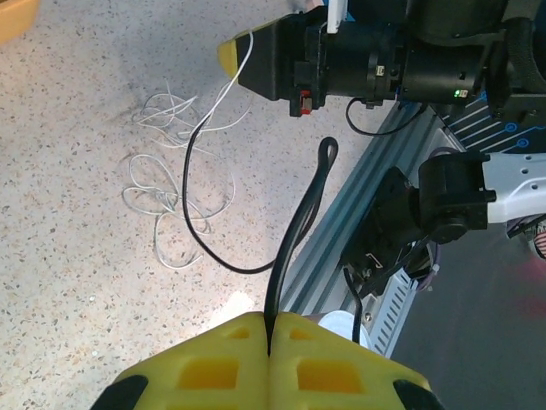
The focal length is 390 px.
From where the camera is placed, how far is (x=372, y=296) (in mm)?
479

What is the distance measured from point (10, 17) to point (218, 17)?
25.6 centimetres

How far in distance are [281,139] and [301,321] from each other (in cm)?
40.7

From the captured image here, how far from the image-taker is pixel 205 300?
0.359 meters

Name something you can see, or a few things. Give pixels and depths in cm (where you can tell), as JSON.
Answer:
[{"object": "white coils", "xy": [169, 204], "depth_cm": 36.8}, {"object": "strand", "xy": [294, 234]}]

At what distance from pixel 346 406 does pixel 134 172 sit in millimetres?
335

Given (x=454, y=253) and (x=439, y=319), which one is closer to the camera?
(x=439, y=319)

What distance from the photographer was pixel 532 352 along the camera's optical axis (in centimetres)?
64.8

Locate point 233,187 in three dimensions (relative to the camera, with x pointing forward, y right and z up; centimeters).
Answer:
(41.6, -4.2, 1.9)

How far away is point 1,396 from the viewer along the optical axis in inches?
10.12

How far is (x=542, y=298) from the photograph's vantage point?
72.7cm

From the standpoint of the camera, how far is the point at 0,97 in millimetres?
311

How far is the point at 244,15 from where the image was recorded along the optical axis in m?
0.512

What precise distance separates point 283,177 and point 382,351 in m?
0.235

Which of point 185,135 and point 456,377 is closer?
point 185,135

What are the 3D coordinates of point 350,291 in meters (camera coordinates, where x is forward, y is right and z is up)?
(0.463, 0.091, -0.102)

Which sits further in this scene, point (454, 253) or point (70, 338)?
point (454, 253)

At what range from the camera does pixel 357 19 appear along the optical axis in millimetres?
682
